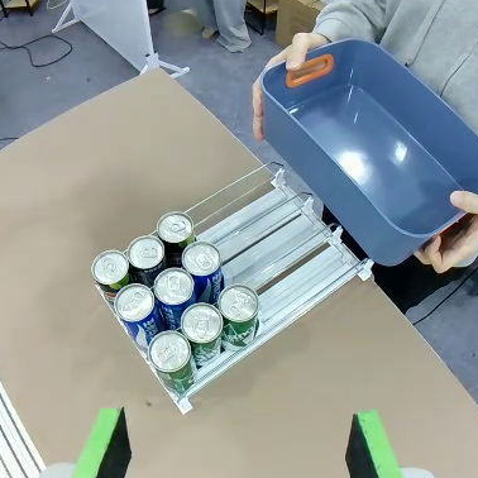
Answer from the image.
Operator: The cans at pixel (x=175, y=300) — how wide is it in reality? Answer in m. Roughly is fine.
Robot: Something like 0.05 meters.
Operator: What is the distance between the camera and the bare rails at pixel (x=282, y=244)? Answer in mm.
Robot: Depth: 752 millimeters.
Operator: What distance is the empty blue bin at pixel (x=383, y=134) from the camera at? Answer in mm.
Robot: 580 millimeters or so.
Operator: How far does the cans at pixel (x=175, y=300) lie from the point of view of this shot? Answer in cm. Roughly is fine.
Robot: Its depth is about 56 centimeters.
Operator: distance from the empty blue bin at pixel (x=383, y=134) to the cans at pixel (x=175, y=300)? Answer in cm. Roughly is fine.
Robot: Roughly 36 centimeters.
